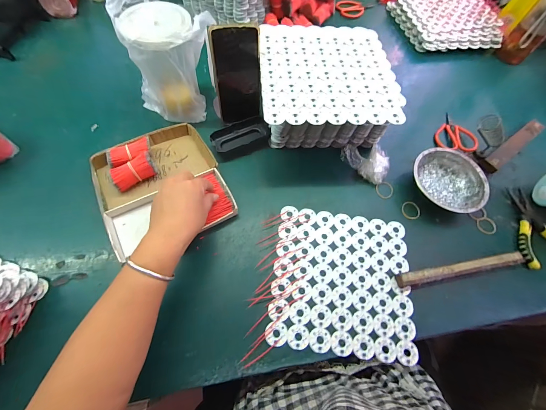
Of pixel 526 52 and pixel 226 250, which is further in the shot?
pixel 526 52

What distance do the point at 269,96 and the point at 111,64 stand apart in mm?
429

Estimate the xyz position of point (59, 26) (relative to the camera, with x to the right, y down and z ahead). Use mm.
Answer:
(-514, -429, 614)

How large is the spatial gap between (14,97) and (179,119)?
342 millimetres

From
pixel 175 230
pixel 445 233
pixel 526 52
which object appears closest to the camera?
pixel 175 230

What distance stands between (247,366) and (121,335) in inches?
6.30

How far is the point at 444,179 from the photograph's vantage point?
0.48 metres

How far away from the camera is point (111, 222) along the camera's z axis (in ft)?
1.31

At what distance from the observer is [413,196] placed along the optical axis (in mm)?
464

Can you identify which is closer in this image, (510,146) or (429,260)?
(429,260)

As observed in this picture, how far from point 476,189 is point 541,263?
0.14 m

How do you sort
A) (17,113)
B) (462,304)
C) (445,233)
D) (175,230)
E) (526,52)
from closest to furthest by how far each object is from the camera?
(175,230)
(462,304)
(445,233)
(17,113)
(526,52)

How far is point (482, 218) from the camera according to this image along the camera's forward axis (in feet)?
1.47

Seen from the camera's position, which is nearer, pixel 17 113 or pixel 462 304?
pixel 462 304

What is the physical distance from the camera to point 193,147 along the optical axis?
0.48m

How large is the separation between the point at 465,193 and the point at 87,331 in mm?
585

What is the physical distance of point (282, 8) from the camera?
0.64 metres

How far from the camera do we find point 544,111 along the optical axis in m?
0.60

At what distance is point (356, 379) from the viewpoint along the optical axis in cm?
34.0

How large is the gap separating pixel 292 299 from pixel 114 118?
48.1 cm

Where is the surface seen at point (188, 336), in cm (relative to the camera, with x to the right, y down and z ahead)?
(-11.4, 17.8, 34.7)

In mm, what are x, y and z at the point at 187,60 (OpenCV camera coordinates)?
(-144, -242, 430)

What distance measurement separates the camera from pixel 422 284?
0.38 metres
